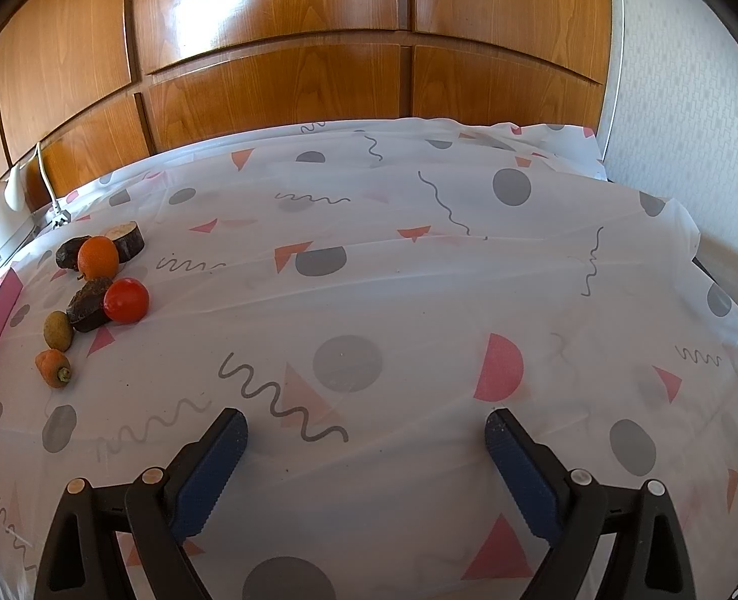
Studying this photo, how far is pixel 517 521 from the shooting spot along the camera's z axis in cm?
7.8

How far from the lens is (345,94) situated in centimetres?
36.4

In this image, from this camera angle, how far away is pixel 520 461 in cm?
7.6

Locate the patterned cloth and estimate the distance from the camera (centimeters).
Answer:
(421,283), 16.9 centimeters

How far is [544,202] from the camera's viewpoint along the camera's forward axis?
20.5 centimetres

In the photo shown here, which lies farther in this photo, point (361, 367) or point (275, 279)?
point (275, 279)

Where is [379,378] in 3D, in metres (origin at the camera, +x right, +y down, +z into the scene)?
(0.004, 0.033, 0.126)

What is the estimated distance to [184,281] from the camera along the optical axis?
0.577ft

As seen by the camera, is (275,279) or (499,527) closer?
(499,527)

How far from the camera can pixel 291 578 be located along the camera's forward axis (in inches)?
2.56

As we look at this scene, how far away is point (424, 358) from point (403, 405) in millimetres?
26

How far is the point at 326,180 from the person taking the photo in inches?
10.66

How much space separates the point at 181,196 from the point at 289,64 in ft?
0.769

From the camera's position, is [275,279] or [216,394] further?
[275,279]

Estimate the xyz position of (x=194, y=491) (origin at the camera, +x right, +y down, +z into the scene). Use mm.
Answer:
(-47, 50, 61)

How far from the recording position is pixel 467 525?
0.079 metres

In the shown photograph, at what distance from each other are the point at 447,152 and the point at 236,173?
218mm

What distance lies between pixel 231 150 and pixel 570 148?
0.451 meters
